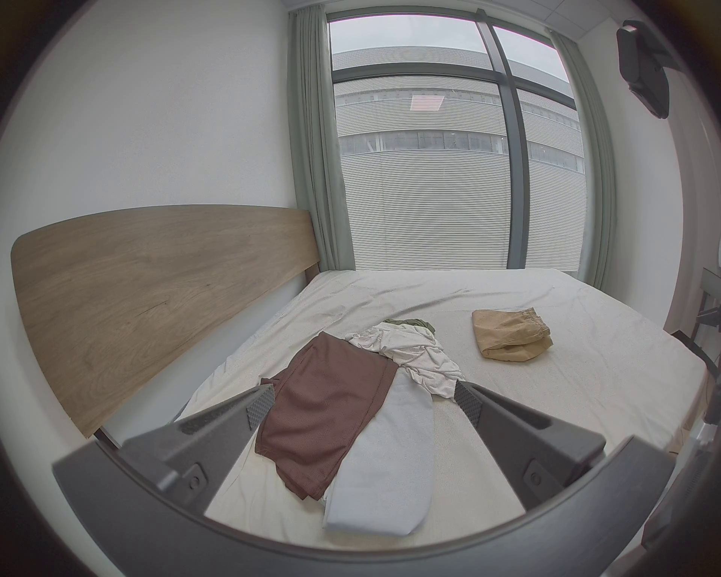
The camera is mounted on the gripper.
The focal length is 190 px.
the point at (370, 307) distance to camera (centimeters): 83
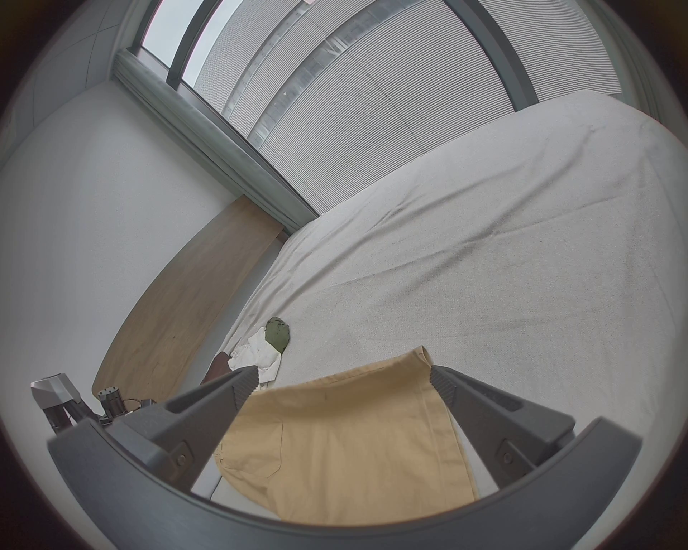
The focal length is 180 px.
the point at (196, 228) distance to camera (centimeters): 95
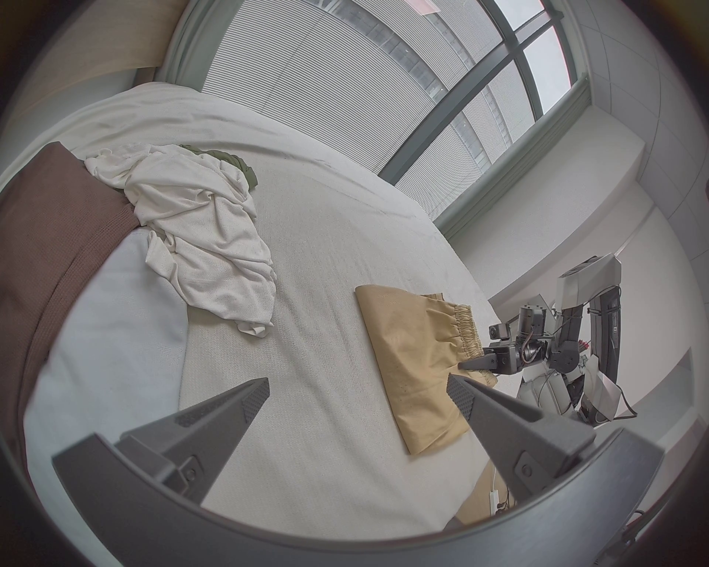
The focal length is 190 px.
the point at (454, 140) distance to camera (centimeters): 113
